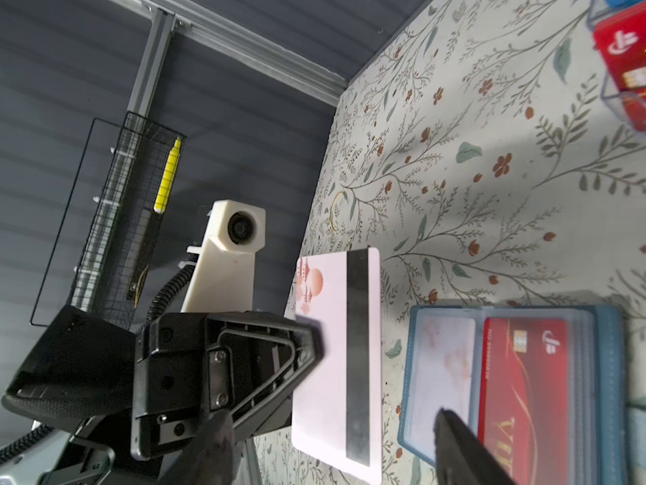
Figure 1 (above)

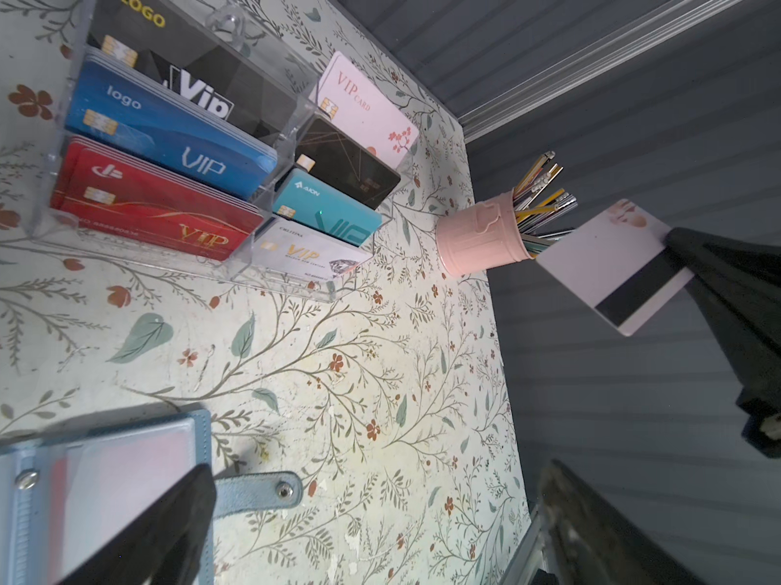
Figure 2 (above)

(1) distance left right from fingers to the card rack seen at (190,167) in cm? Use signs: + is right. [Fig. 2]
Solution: -9.7
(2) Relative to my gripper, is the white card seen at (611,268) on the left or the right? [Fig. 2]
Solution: right
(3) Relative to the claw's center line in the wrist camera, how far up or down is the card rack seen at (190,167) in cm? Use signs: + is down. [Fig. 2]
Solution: -6.5
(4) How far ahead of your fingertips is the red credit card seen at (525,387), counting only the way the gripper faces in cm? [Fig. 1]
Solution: 5.9
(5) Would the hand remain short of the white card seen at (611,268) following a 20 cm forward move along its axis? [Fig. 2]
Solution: Nope
